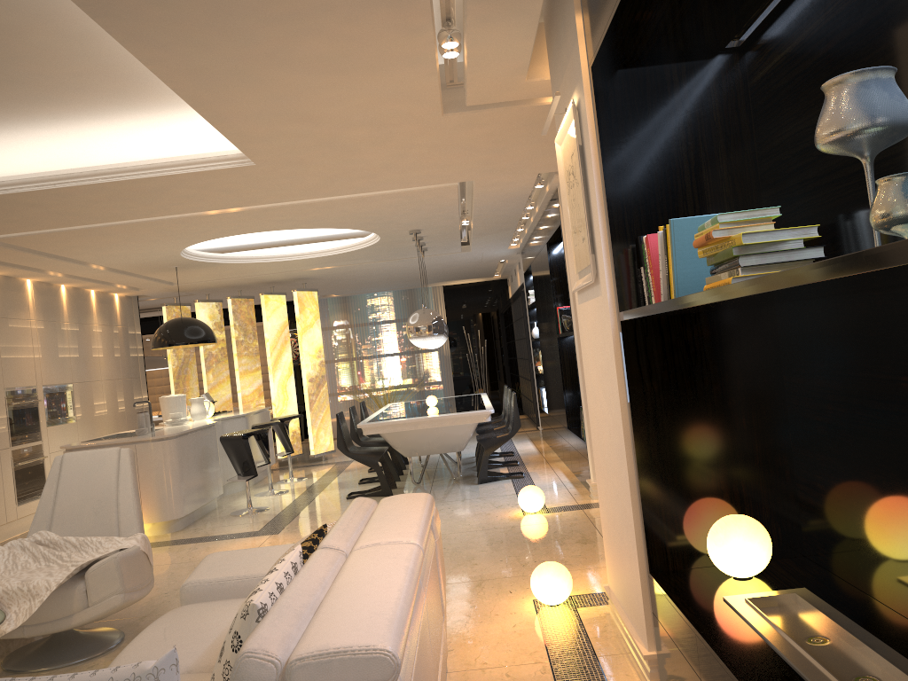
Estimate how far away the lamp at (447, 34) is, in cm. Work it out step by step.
Endpoints: (448, 18), (448, 51)
True span ≈ 14.7 cm
Apparent span = 51 − 18 = 33 px
Focal length ≈ 790 px
Depth = focal length × true span ÷ apparent span = 790 × 14.7 ÷ 33 = 351.9 cm
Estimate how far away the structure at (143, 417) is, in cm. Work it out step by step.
Endpoints: (141, 399), (145, 434)
True span ≈ 33.7 cm
Apparent span = √((145 − 141)² + (434 − 399)²) = 35 px
Depth = focal length × true span ÷ apparent span = 790 × 33.7 ÷ 35 = 760.7 cm
